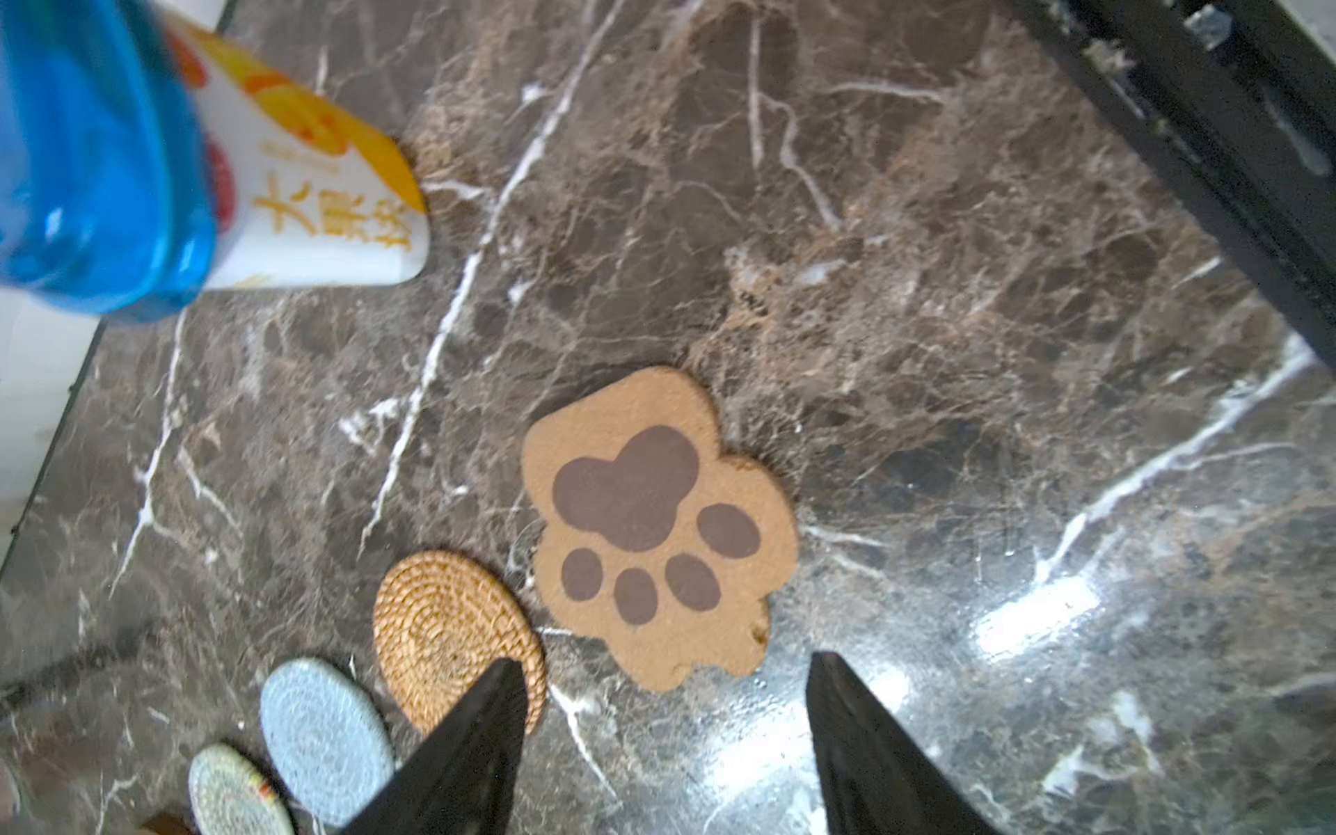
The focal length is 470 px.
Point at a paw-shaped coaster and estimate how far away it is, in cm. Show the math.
Pixel: (665, 552)
Endpoints: (590, 396), (722, 667)
Size in pixels = sqrt((722 - 590)**2 + (667 - 396)**2) = 301 px
Actual size ~ 11.6 cm
Distance from the camera = focal length * actual size / size in pixels = 470 * 11.6 / 301 = 18.1 cm
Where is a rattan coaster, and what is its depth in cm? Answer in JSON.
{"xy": [452, 621], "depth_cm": 23.6}
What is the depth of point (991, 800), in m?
0.170
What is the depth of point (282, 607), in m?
0.288
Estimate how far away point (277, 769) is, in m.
0.319
